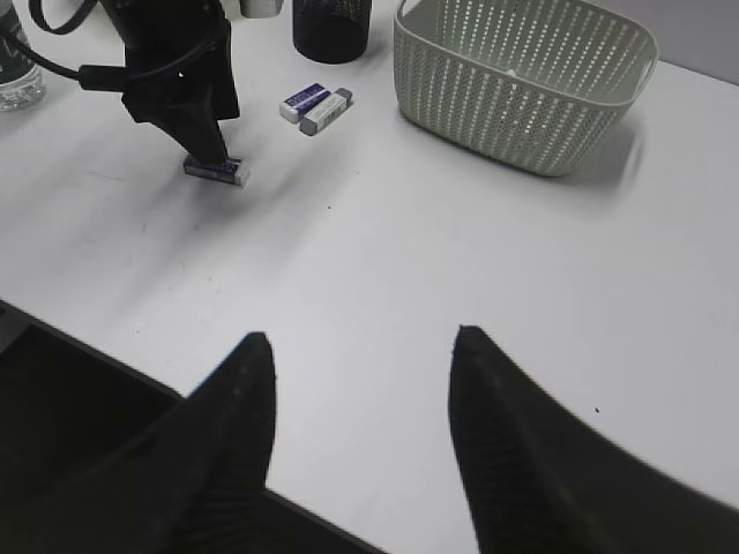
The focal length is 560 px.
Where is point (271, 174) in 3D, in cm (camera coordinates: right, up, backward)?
(-8.0, 6.5, -45.1)

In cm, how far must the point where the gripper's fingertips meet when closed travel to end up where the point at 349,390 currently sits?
23.0

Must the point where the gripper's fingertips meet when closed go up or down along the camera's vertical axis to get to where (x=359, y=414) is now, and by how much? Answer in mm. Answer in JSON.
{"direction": "down", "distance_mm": 68}

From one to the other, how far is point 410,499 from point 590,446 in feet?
0.836

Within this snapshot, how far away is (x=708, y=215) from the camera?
0.465 metres

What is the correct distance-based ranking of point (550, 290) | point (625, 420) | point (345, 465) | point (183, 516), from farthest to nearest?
point (550, 290) > point (625, 420) > point (345, 465) > point (183, 516)

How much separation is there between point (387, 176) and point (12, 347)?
0.944 metres

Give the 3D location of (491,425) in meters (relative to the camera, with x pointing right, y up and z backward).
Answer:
(0.019, -0.028, -0.092)

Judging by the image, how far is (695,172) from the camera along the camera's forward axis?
0.496 metres

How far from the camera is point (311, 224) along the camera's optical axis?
0.422 m

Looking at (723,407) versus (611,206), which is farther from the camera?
(611,206)

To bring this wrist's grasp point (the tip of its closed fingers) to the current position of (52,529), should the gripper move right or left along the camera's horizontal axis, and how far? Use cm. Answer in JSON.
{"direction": "left", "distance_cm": 3.2}

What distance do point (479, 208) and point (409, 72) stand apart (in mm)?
125

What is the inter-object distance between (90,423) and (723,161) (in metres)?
1.017

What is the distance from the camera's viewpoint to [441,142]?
1.621 ft

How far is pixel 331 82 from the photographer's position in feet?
1.750

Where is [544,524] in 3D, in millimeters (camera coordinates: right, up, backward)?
(21, -32, -68)

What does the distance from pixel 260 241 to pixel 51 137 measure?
200 millimetres

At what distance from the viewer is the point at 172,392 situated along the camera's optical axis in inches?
13.23

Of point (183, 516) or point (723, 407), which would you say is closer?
point (183, 516)

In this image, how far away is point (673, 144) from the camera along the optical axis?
517 mm

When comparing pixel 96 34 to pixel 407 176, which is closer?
pixel 407 176

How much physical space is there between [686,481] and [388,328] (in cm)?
19.4

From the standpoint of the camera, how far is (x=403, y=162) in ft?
1.557

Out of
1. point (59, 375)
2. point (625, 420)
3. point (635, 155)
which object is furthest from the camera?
point (59, 375)

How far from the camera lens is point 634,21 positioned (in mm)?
475

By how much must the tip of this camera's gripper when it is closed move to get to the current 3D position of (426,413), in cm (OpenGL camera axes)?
(3.4, -6.9, -21.7)
